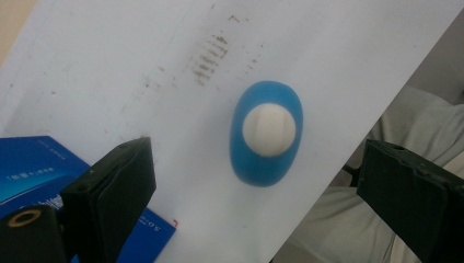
Prompt: Determine the distance from the white cap at (x=268, y=128) to the blue box at (x=33, y=169). Round it. Tell me briefly.
Response: They're about 30 centimeters apart.

Prompt: Can you estimate how wide the white cap actually is? Round it. Tell me briefly.
Response: I'd put it at 3 centimeters.

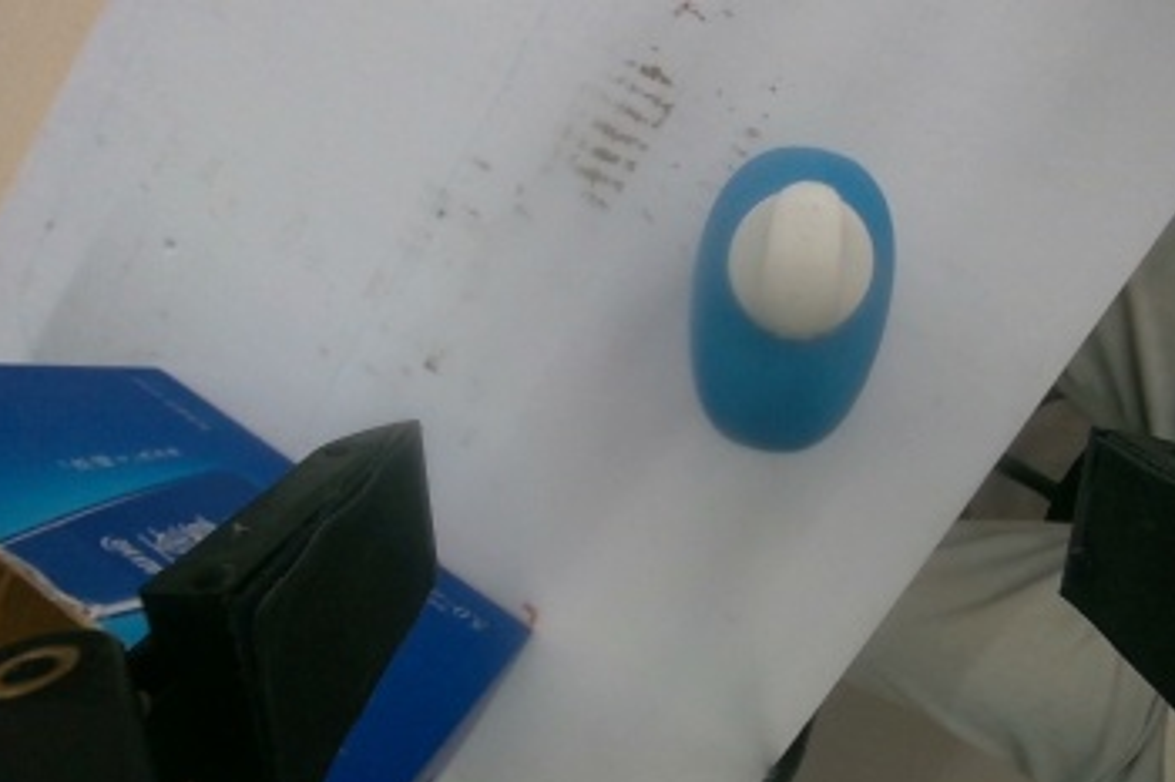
Prompt: Determine the distance from the bottle at (x=793, y=303) to the cap at (x=800, y=256). Round it. Tell me briefly.
Response: They're about 1 centimeter apart.

Prompt: Can you estimate how wide the cap actually is? Round it. Tell me briefly.
Response: I'd put it at 3 centimeters.

